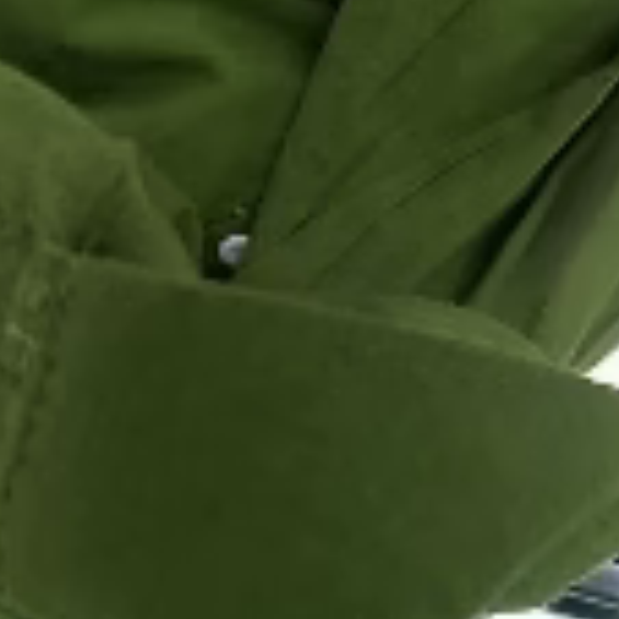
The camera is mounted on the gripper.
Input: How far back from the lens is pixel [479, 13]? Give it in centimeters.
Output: 31.1
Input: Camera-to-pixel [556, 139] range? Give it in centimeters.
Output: 31.0
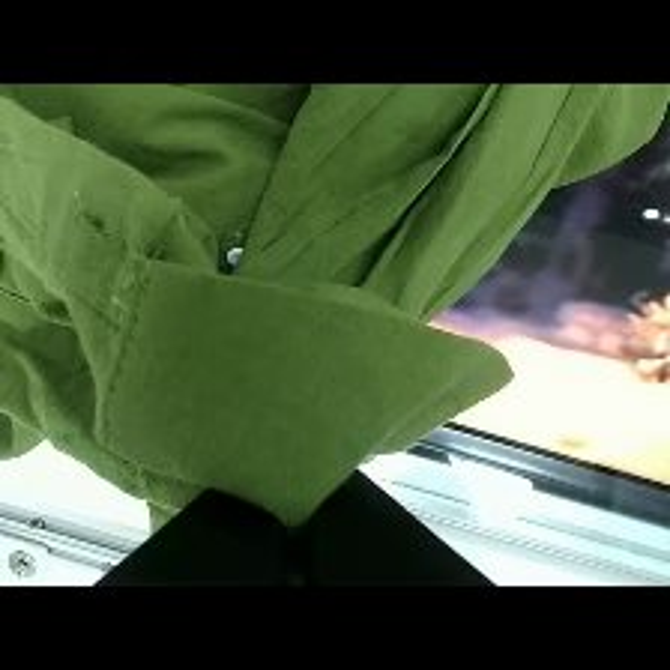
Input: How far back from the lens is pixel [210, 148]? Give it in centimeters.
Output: 32.2
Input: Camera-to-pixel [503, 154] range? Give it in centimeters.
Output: 30.2
